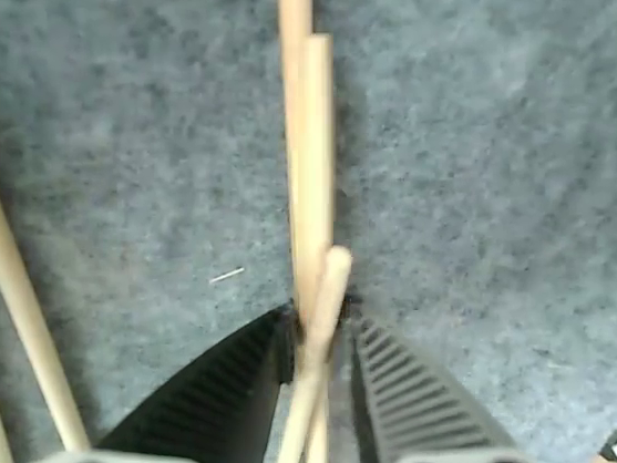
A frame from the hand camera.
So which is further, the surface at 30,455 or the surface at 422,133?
the surface at 30,455
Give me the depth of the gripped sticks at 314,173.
9.8 cm
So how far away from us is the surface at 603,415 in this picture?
14.9 cm
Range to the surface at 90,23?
8.6 cm
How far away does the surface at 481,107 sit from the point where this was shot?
9.8 cm
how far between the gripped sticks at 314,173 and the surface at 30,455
11.5 cm
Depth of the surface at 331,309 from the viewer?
11.1 cm
